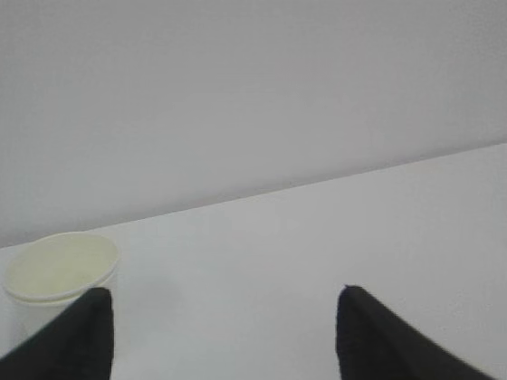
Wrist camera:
> How far apart are the fingertips and the cup seen at 61,270 in mm? Roughly is fine. Answer in JSON.
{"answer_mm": 219}
